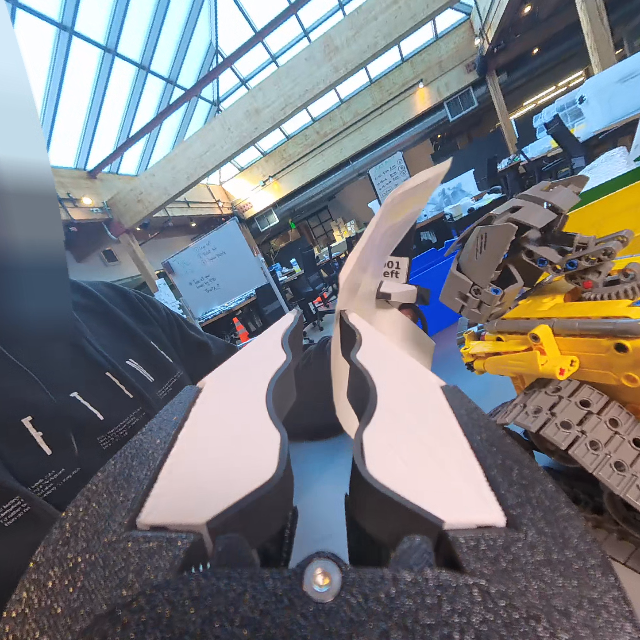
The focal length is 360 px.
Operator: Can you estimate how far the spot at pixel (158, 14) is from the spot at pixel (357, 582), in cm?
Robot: 702.8cm
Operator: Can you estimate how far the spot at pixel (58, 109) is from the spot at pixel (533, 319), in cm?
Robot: 674.8cm
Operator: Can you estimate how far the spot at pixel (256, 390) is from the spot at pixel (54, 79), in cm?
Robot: 652.8cm
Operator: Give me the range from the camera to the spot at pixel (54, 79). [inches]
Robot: 191.2in
